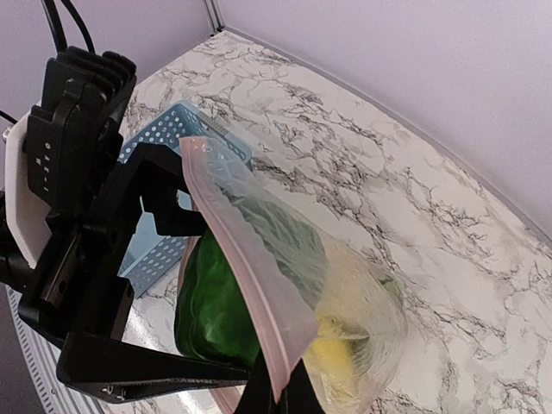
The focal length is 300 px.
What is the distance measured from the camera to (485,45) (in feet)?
0.933

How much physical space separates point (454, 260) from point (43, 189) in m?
0.457

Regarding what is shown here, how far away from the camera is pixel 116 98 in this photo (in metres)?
0.075

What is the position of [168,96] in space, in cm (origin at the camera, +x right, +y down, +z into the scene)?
(-23.5, -25.4, 64.0)

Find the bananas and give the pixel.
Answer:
(338, 355)

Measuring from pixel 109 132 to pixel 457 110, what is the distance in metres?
0.490

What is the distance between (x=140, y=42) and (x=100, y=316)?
0.802 metres

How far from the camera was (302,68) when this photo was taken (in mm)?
605

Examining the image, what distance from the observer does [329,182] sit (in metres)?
0.461

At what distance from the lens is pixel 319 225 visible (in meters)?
0.430

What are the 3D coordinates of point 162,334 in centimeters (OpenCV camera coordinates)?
(-15.5, 18.9, 38.7)

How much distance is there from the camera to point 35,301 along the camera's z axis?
90 mm

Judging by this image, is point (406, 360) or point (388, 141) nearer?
point (406, 360)

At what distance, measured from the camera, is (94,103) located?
2.49 inches

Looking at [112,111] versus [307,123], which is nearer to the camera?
[112,111]

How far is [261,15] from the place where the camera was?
0.627m

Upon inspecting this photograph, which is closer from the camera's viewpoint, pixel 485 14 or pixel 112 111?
pixel 112 111

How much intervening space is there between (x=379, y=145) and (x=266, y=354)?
46.9 centimetres
